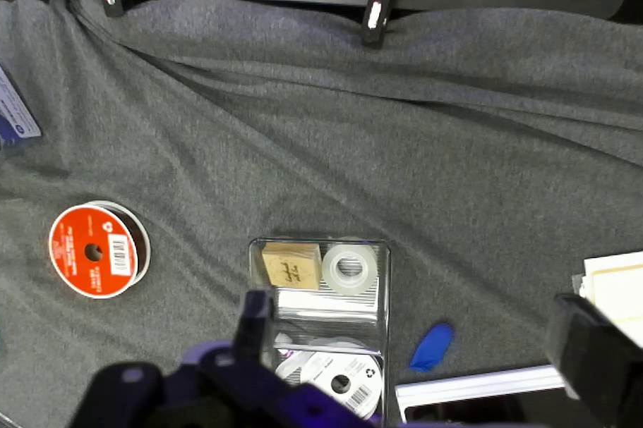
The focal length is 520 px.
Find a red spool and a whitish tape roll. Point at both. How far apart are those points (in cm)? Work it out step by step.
Red spool: at (80, 257), depth ≈ 53.9 cm
Whitish tape roll: at (363, 282), depth ≈ 50.6 cm
Gap across the image ≈ 29.2 cm
Depth gap = 53.9 - 50.6 = 3.3 cm
Distance = sqrt(gap across the image^2 + depth gap^2) = sqrt(29.2^2 + 3.3^2) = 29.4 cm
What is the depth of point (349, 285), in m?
0.511
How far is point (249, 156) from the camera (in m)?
0.505
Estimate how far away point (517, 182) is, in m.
0.472
